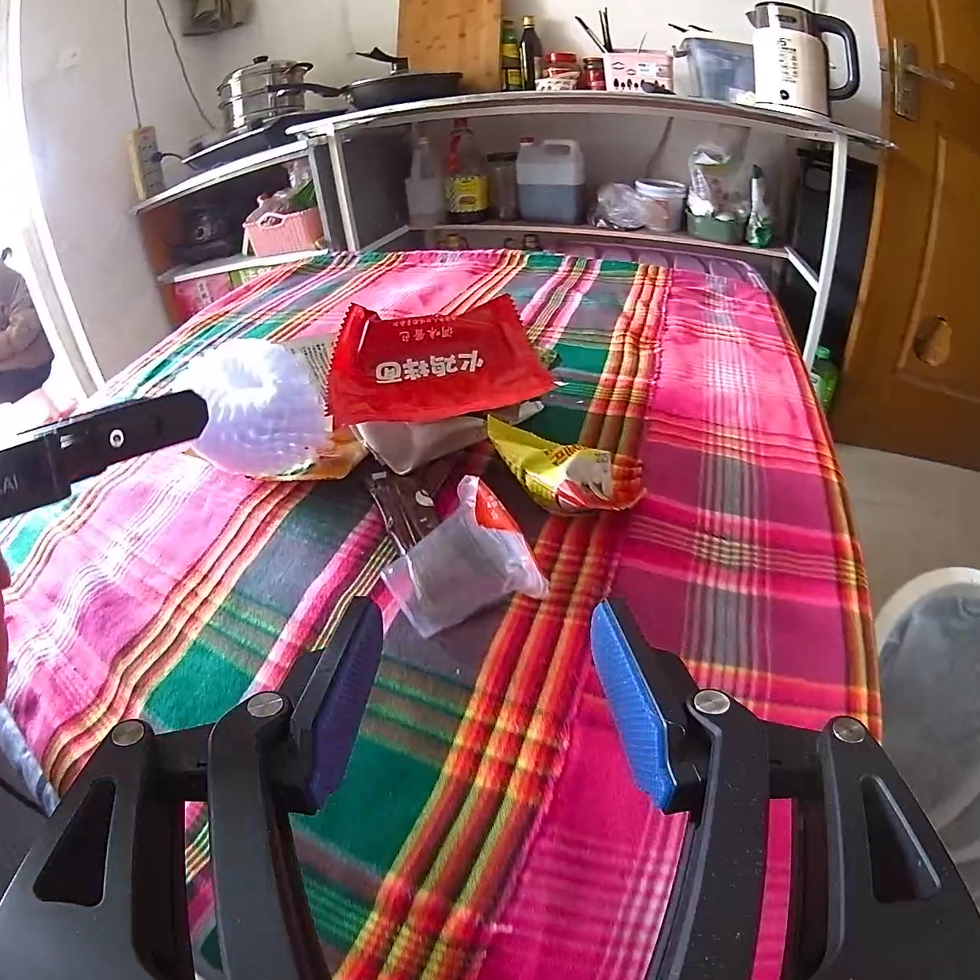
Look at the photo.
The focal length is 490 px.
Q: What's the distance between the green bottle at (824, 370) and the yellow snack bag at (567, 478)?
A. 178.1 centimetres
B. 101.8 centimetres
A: B
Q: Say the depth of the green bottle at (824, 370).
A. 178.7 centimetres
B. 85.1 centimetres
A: B
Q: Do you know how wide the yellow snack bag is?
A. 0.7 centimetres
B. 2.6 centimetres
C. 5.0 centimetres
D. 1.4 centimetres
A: B
